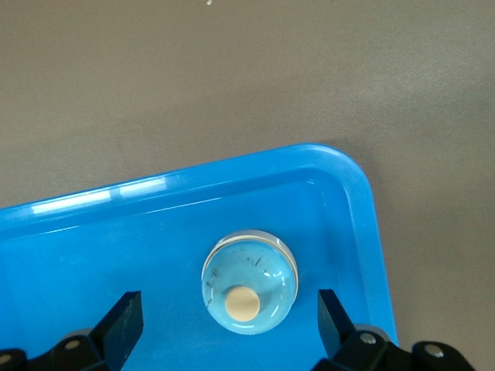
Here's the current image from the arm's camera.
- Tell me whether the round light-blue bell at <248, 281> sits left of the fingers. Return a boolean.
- false
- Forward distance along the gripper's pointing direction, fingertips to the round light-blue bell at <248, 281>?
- 6mm
